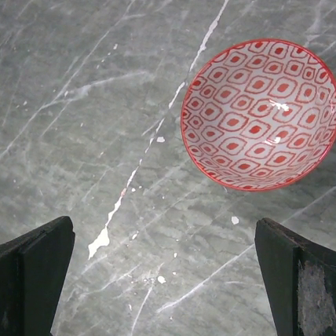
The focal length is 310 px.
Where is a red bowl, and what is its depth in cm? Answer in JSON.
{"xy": [262, 114], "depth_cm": 27.5}
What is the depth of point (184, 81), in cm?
31.7
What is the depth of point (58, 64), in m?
0.383
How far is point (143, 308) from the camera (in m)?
0.311
